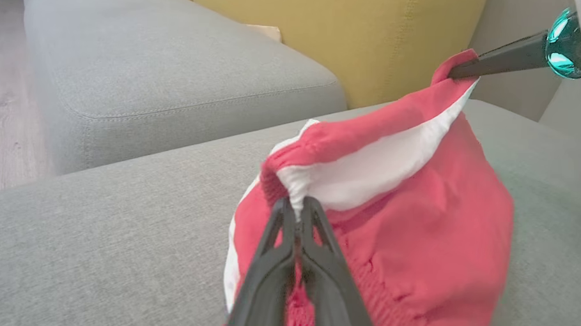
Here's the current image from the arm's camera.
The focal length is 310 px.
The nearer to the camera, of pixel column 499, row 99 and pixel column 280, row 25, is pixel column 499, row 99.
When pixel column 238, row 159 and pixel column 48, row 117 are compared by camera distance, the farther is pixel column 48, row 117.
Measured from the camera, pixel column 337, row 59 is 30.6 in away.
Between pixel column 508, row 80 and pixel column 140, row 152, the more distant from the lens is pixel column 508, row 80.
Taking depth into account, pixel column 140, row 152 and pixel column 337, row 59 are 20.3 in apart.
